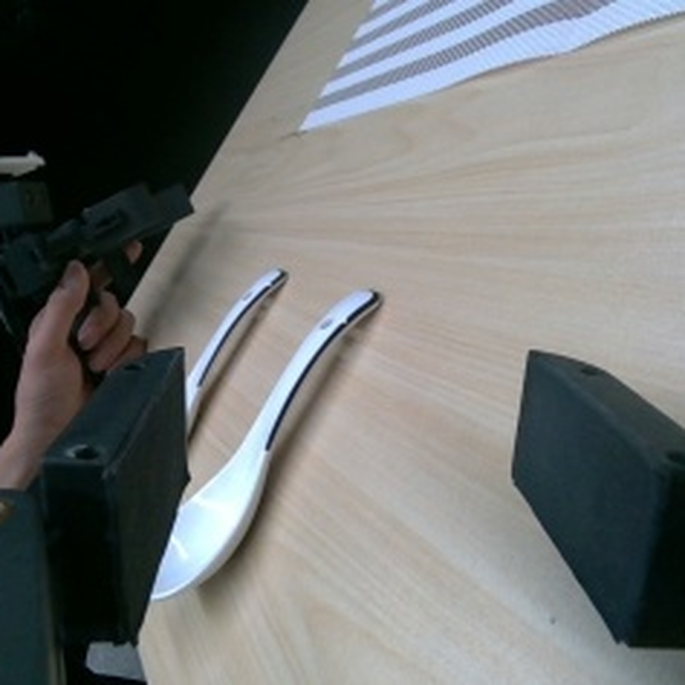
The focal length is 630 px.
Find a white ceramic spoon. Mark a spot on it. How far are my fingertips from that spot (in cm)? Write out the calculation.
Where the fingertips would meet: pixel (340, 383), depth ≈ 11.2 cm
White ceramic spoon: pixel (218, 513), depth ≈ 22.1 cm
Forward = object depth - fingertip depth = 22.1 - 11.2 = 10.9 cm
Right of the fingertips ≈ -3.4 cm
Down from the fingertips ≈ 5.2 cm
Straight-line distance = sqrt(forward^2 + right^2 + down^2) = sqrt(10.9^2 + (-3.4)^2 + 5.2^2) = 12.5 cm
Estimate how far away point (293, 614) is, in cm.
18.2
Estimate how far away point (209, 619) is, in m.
0.217
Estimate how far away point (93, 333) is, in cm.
41.4
